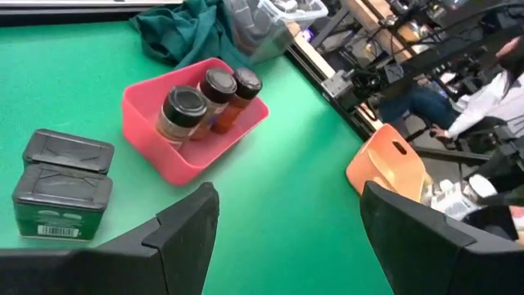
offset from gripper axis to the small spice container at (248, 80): Left by 33 millimeters; up by 20 millimeters.
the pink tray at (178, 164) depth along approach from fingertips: 178 millimeters.
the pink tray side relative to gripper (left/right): Left.
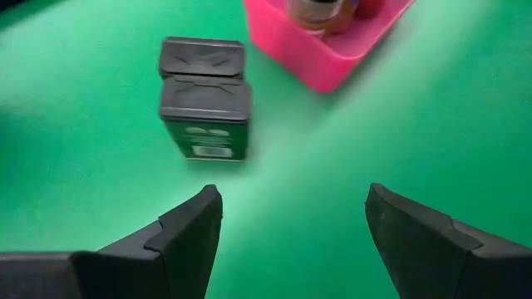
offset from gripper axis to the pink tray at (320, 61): Right by 34 millimeters; up by 50 millimeters.
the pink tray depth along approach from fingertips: 149 millimeters.
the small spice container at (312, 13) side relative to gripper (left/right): Right.
